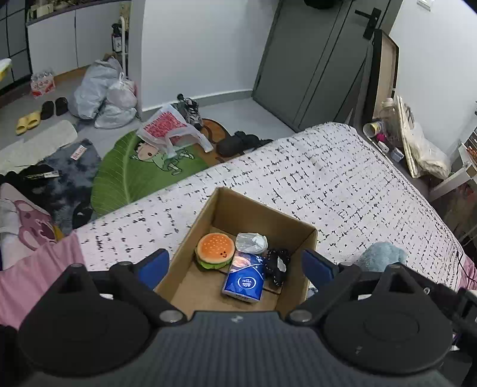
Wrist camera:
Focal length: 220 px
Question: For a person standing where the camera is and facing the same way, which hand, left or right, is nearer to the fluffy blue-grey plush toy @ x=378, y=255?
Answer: right

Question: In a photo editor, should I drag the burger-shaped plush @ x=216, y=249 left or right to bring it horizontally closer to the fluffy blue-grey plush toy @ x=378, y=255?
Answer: right

